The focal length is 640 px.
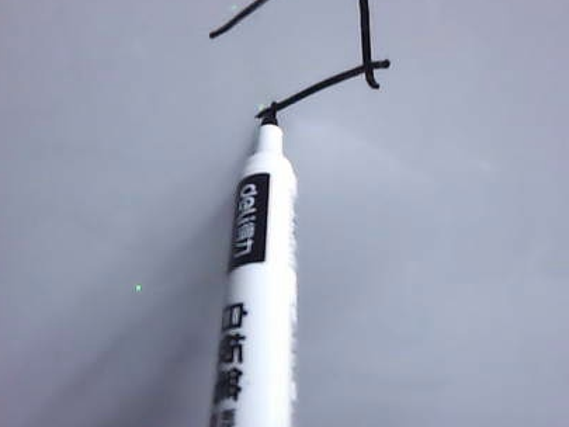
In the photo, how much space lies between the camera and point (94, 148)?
0.195m

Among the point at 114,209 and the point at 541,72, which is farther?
the point at 114,209

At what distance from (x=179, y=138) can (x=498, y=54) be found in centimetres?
9.0

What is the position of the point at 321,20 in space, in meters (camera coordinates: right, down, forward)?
(0.009, -0.050, 0.165)

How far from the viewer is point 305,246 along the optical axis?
0.183m

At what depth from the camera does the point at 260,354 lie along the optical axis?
0.367ft

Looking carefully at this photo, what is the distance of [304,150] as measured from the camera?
0.175 meters

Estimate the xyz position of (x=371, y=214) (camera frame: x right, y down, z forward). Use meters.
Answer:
(0.024, 0.000, 0.175)

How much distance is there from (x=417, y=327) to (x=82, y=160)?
112 mm

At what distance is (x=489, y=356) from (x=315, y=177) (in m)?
0.070

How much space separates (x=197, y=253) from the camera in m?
0.196

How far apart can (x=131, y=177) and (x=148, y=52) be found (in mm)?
37

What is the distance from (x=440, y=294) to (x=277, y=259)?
66 millimetres

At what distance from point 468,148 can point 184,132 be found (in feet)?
0.260

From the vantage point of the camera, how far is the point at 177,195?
0.192m

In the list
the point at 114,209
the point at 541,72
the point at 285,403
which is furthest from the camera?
the point at 114,209

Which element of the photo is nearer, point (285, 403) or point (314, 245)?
point (285, 403)

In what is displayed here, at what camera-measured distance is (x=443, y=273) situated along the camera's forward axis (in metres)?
0.173

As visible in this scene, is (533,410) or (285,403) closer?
(285,403)

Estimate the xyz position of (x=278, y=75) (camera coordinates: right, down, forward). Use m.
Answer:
(-0.001, -0.037, 0.173)

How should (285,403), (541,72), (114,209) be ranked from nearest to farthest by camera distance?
(285,403), (541,72), (114,209)

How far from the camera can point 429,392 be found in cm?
18.4

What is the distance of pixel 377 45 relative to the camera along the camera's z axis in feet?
0.533
